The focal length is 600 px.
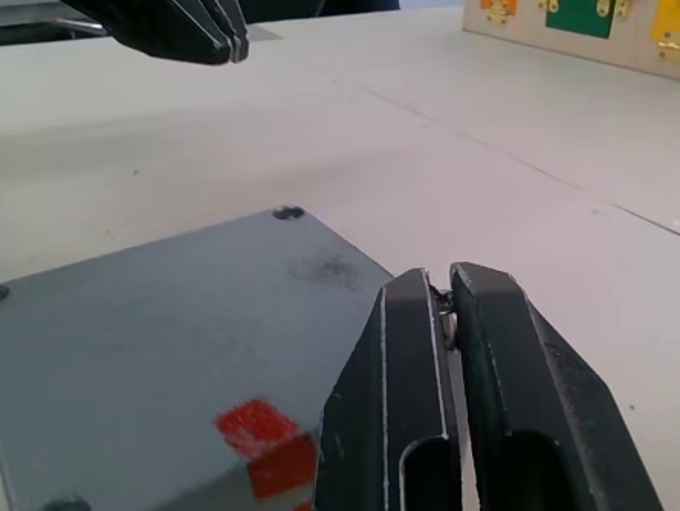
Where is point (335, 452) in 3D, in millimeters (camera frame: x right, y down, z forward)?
(0, 21, 64)

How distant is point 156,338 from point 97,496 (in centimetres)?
3.4

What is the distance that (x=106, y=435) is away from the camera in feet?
0.32

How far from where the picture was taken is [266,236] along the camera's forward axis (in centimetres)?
15.2

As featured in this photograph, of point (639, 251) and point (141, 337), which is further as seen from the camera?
point (639, 251)

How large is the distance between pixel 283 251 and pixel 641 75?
16.82 inches

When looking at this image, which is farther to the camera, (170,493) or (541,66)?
(541,66)

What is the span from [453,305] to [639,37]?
0.46 metres

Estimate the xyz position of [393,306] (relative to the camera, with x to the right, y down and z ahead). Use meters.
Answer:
(0.008, 0.007, 0.085)

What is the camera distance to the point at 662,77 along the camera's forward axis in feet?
1.48

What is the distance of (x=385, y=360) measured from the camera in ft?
0.24

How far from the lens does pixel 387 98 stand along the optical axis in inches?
16.60

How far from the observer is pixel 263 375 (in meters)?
0.11

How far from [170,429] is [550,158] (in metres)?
0.28

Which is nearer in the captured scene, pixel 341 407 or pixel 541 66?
pixel 341 407

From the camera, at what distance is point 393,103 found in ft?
1.36

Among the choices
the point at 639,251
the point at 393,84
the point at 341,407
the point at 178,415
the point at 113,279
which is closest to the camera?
the point at 341,407

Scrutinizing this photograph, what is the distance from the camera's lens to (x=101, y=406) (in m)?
0.10

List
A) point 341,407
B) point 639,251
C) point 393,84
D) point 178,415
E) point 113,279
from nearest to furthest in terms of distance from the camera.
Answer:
point 341,407 → point 178,415 → point 113,279 → point 639,251 → point 393,84

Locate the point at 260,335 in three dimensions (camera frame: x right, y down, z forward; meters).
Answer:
(-0.015, 0.015, 0.116)

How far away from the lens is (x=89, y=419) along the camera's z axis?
0.10 m

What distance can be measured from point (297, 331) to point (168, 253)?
0.05 m
